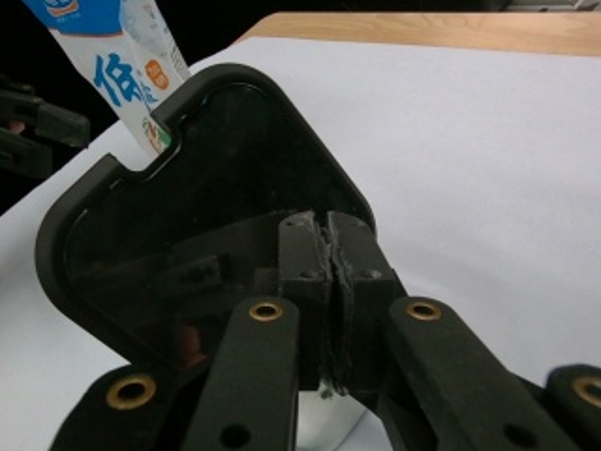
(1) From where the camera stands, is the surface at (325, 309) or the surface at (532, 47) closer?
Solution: the surface at (325, 309)
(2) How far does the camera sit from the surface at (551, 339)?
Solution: approximately 18.0 cm
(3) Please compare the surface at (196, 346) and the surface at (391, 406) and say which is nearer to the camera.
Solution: the surface at (391, 406)
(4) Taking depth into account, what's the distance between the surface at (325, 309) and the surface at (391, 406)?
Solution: approximately 2.1 cm
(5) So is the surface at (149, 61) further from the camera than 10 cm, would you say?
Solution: yes
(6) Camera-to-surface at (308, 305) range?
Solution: approximately 7.9 cm
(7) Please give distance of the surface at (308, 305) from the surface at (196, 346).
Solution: approximately 6.9 cm
